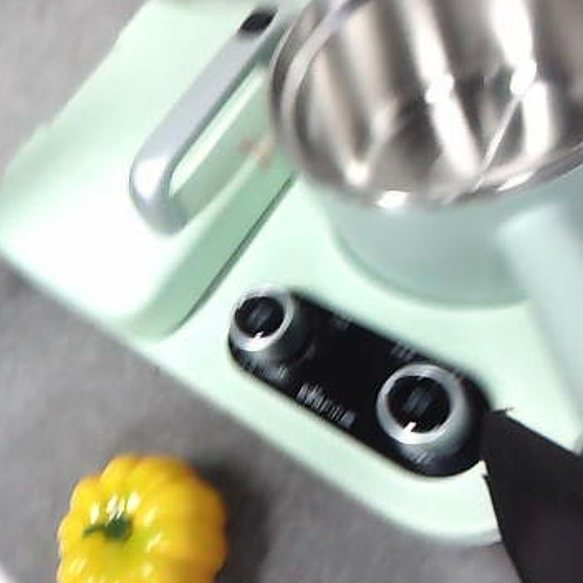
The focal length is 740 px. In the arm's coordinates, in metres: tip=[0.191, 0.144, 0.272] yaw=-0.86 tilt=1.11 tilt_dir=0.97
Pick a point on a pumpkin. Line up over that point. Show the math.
Pumpkin: at (143, 544)
Where the gripper would land: below the picture
Gap right in the picture ≈ -0.133 m
Gap up in the picture ≈ 0.058 m
Picture right, in the arm's axes = (cos(yaw), sin(yaw)) = (cos(-0.86), sin(-0.86)) = (0.652, -0.758)
Picture up, in the arm's axes = (-sin(yaw), cos(yaw)) = (0.758, 0.652)
Move = gap right × picture right + gap up × picture up = -0.133 × (0.652, -0.758) + 0.058 × (0.758, 0.652) = (-0.043, 0.139) m
New position = tip + move = (0.191, 0.144) + (-0.043, 0.139) = (0.148, 0.283) m
Length of the move = √((-0.043)² + 0.139²) = 0.145 m
Already lined up (within 0.02 m)? 0.145 ≥ 0.02, so no
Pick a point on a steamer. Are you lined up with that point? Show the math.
Steamer: at (482, 63)
Where the gripper would land: below the picture
Gap right in the picture ≈ 0.064 m
Gap up in the picture ≈ 0.210 m
Picture right, in the arm's axes = (cos(yaw), sin(yaw)) = (cos(-0.86), sin(-0.86)) = (0.652, -0.758)
Picture up, in the arm's axes = (-sin(yaw), cos(yaw)) = (0.758, 0.652)
Move = gap right × picture right + gap up × picture up = 0.064 × (0.652, -0.758) + 0.210 × (0.758, 0.652) = (0.201, 0.088) m
New position = tip + move = (0.191, 0.144) + (0.201, 0.088) = (0.392, 0.232) m
Length of the move = √(0.201² + 0.088²) = 0.219 m
Lined up (within 0.02 m)? 0.219 ≥ 0.02, so no
